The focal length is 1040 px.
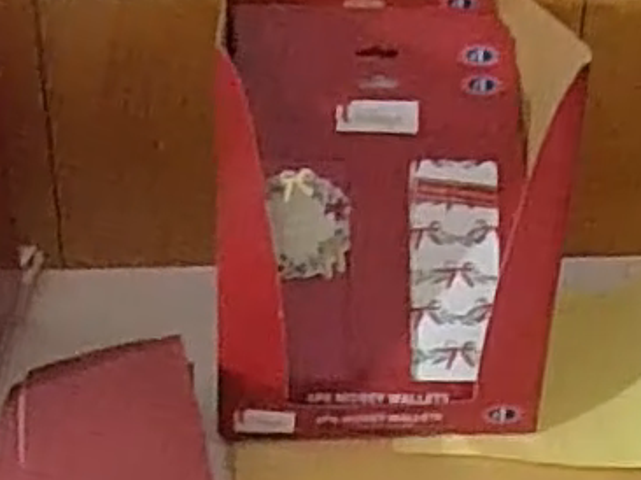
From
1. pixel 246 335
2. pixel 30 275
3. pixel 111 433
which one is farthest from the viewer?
pixel 30 275

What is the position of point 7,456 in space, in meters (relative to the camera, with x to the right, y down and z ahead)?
(-0.157, 0.108, 0.521)

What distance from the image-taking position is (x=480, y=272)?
679 millimetres

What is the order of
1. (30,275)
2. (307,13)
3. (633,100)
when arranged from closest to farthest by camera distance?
(307,13) < (30,275) < (633,100)

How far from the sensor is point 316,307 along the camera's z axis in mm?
675

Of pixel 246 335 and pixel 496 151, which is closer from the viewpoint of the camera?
pixel 246 335

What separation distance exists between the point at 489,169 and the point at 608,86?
0.467m

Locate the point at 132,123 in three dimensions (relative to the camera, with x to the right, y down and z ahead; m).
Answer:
(-0.157, -0.097, 0.882)

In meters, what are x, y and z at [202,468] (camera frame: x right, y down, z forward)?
(-0.060, 0.116, 0.525)

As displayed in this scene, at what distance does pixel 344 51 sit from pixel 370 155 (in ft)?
0.274

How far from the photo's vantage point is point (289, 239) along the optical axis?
68.0cm

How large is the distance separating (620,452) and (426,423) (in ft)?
0.389

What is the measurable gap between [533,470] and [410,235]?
0.173 m

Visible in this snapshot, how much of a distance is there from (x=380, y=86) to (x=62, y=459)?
1.152ft

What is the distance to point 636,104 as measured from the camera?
1.100 metres

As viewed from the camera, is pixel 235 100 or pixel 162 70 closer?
pixel 235 100

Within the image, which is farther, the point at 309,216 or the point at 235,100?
the point at 309,216

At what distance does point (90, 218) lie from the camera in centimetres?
89.7

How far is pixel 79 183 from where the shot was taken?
883 millimetres

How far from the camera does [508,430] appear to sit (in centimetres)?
64.3

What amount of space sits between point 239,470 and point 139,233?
0.348 metres

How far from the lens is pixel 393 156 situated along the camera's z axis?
2.304 feet

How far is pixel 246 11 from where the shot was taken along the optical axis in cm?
73.9
